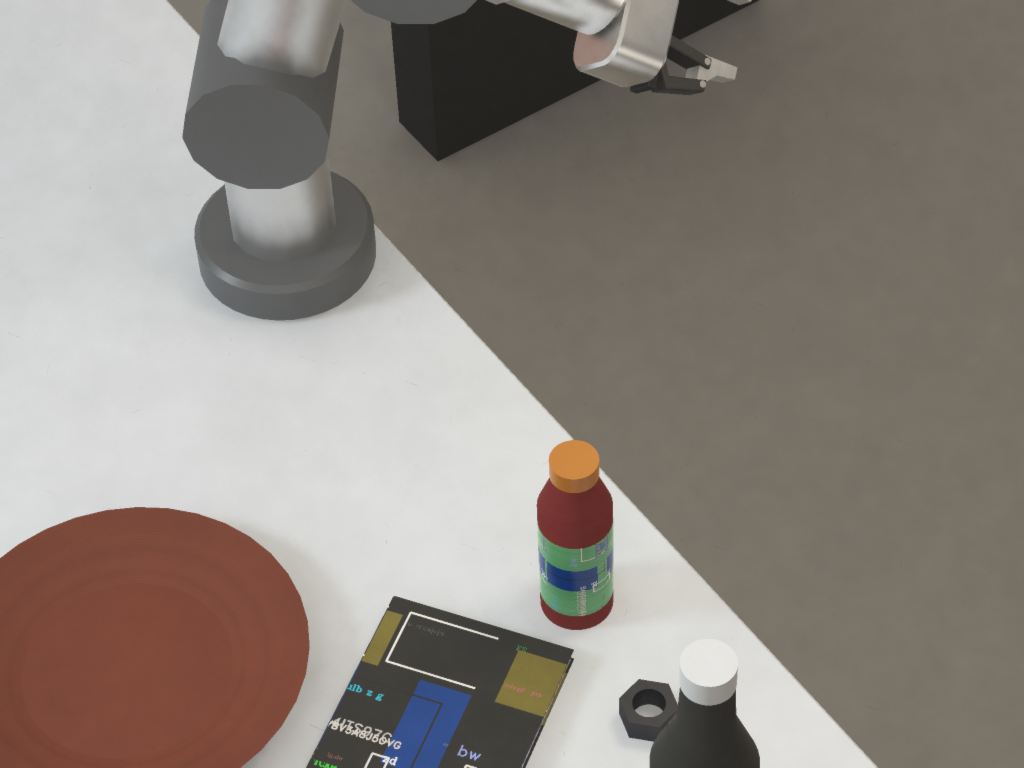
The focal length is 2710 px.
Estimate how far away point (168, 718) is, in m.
1.658
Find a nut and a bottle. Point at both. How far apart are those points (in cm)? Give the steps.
Nut: pixel (646, 697), depth ≈ 165.3 cm
Bottle: pixel (575, 539), depth ≈ 162.6 cm
Difference across the image ≈ 10.7 cm
Depth difference = 165.3 − 162.6 = 2.7 cm
Distance = √(difference across the image² + depth difference²) = √(10.7² + 2.7²) = 11.0 cm
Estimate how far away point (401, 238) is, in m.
2.894
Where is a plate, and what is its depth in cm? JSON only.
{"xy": [145, 644], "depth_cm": 169.5}
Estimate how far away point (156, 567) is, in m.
1.729
